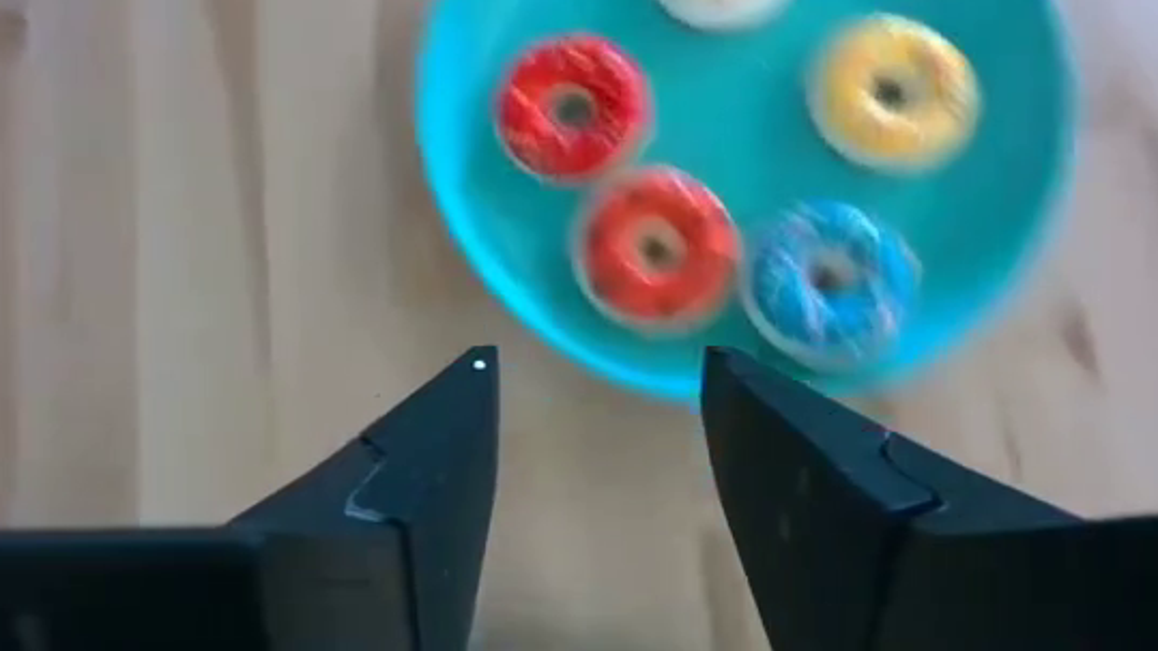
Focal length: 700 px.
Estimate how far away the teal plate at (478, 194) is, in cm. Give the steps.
Real span ≈ 19.7 cm
Edge pixels: (417, 140), (1073, 140)
Span in the image = 1073 - 417 = 656 px
Distance = focal length * real span / span in the image = 700 * 19.7 / 656 = 21.0 cm
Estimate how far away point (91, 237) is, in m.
0.24
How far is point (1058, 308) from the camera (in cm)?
21.8
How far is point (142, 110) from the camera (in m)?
0.25
